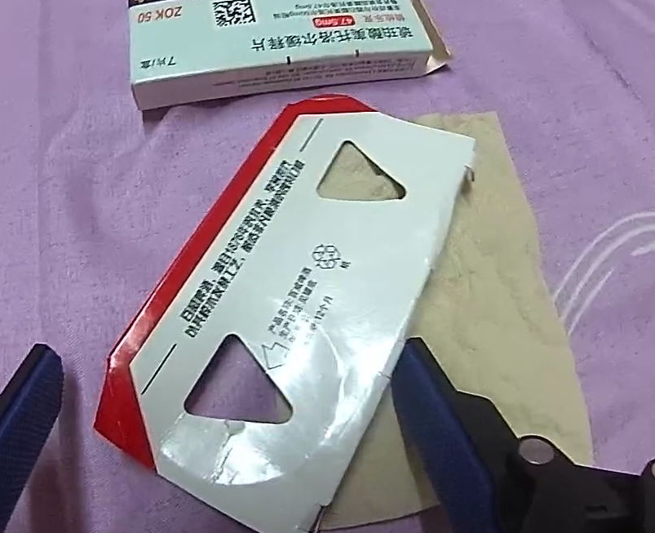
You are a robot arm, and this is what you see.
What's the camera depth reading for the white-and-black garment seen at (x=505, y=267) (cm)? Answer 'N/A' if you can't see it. N/A
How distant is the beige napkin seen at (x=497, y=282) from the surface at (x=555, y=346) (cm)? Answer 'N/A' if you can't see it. It's about 2.5 cm.
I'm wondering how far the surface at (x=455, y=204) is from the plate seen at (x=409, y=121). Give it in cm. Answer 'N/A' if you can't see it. N/A
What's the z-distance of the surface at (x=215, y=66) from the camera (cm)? About 14.4 cm from the camera.
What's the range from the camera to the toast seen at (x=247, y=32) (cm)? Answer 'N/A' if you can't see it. N/A
